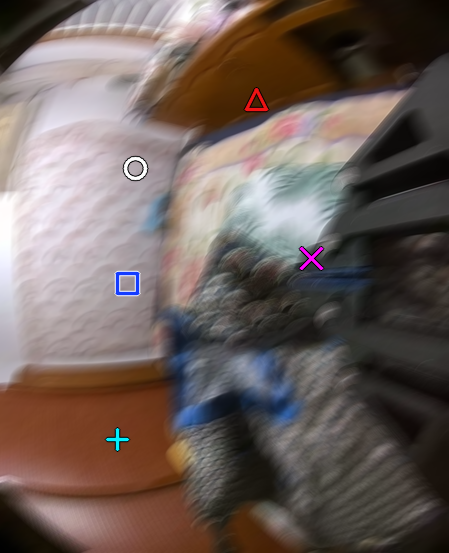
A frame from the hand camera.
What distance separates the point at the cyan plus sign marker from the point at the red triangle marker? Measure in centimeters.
215
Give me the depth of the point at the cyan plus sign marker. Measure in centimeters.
75
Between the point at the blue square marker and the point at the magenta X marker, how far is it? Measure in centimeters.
200
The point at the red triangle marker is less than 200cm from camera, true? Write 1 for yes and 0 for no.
1
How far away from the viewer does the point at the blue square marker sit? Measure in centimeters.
184
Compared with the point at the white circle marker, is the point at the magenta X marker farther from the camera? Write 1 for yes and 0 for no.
0
